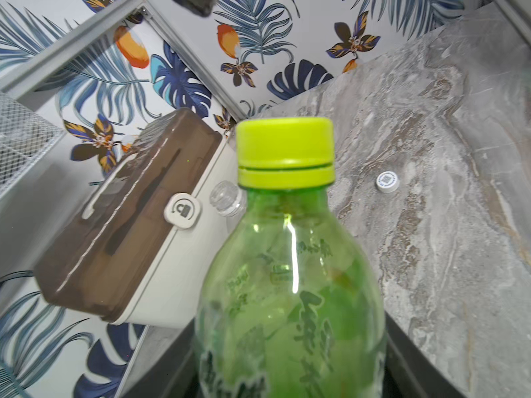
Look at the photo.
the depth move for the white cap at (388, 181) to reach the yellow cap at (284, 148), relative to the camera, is closer
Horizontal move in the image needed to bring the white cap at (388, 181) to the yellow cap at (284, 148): left.
